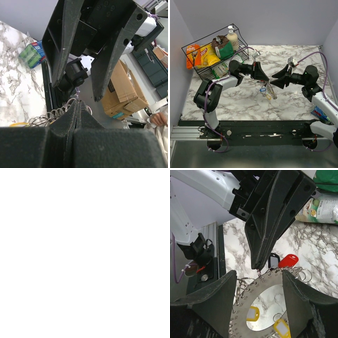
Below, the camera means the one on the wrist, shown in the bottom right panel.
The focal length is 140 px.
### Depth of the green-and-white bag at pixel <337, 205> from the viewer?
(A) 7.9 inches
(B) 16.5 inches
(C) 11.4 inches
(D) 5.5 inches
(B) 16.5 inches

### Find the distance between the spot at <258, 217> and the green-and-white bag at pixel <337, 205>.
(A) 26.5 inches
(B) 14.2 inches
(B) 14.2 inches

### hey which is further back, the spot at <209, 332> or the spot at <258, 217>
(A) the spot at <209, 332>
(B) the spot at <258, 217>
(B) the spot at <258, 217>

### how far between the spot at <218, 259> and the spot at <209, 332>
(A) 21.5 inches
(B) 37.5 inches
(A) 21.5 inches

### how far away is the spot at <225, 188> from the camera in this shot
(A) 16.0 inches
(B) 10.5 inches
(B) 10.5 inches

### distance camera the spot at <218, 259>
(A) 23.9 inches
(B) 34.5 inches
(A) 23.9 inches

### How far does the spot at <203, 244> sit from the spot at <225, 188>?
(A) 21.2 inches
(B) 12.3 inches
(B) 12.3 inches

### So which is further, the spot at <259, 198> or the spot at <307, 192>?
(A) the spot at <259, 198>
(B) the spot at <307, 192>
(A) the spot at <259, 198>

